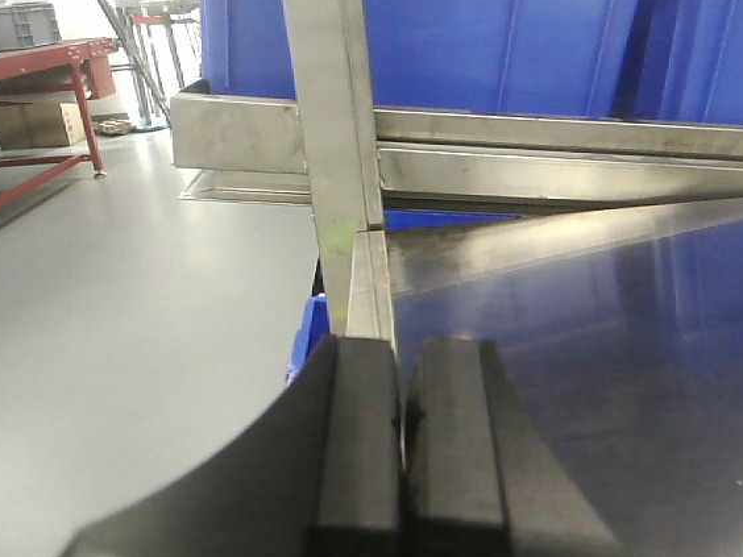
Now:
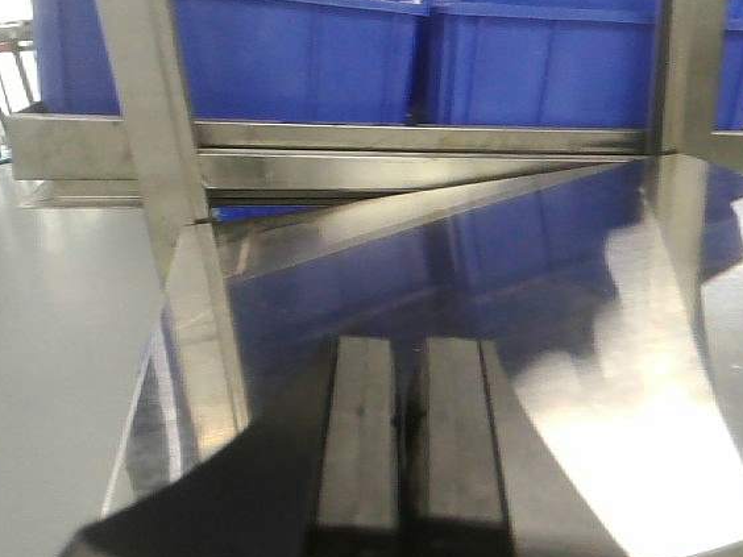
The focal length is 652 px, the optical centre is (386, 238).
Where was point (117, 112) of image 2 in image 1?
[290, 95]
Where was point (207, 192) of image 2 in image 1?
[383, 194]
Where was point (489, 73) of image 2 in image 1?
[737, 57]
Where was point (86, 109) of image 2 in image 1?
[252, 91]
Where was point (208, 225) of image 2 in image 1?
[382, 233]
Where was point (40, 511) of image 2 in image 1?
hidden
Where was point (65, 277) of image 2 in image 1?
[204, 249]
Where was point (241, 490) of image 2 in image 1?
on the gripper
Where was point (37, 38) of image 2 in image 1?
[203, 12]
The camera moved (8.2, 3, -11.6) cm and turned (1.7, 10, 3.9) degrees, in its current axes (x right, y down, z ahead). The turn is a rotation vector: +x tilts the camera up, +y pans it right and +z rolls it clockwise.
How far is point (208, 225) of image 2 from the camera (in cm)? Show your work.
Match in image 1: (382, 233)
Lens distortion: small
Without the rotation = (382, 233) rotated by (-1.7, -10, -3.9) degrees = (267, 257)
Disparity in x = 267 - 208 = 59 px
Pixels from centre = 267 - 386 = -119 px
Depth = (focal length · move right - pixels from centre · move ahead) / disparity = (652 · 8.2 - (-119) · (-11.6)) / 59 = (5346.4 - 1380.4) / 59 = 3966 / 59 = 67.2 cm
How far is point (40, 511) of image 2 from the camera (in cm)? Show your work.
Match in image 1: hidden, so can't triangulate
Depth ≈ 130.9 cm
